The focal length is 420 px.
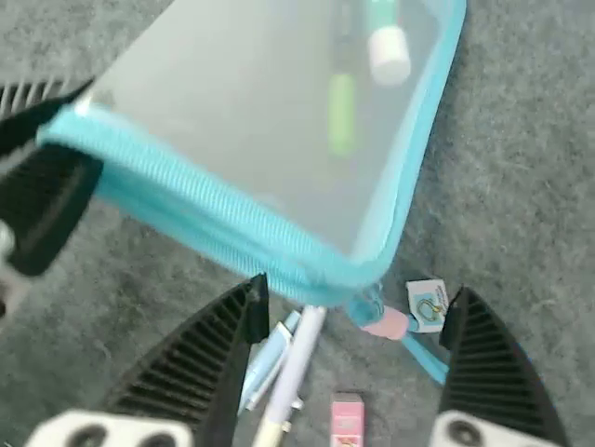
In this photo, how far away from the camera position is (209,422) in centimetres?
8.0

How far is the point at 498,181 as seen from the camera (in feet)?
0.830

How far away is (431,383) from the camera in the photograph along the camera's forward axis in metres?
0.241

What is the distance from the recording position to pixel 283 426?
226 mm

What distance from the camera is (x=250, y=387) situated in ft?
0.750

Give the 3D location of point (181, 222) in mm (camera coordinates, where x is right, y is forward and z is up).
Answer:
(-47, 159, 1)

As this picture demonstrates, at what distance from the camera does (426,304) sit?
0.244 m

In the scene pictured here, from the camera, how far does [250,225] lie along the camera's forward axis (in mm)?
143

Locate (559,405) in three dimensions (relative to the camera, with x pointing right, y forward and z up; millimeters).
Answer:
(147, 243, -105)

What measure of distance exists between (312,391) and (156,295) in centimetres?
10.3

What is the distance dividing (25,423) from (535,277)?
0.300 metres

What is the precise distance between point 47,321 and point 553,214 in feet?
0.980

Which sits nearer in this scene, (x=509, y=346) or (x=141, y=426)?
(x=141, y=426)

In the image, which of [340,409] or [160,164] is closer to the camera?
[160,164]

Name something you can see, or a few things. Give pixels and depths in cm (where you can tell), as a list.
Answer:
- green pen (342,111)
- pink eraser (346,414): 22.3 cm

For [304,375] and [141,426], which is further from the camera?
[304,375]

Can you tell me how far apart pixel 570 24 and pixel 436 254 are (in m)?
0.169

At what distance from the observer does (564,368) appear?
24.5cm
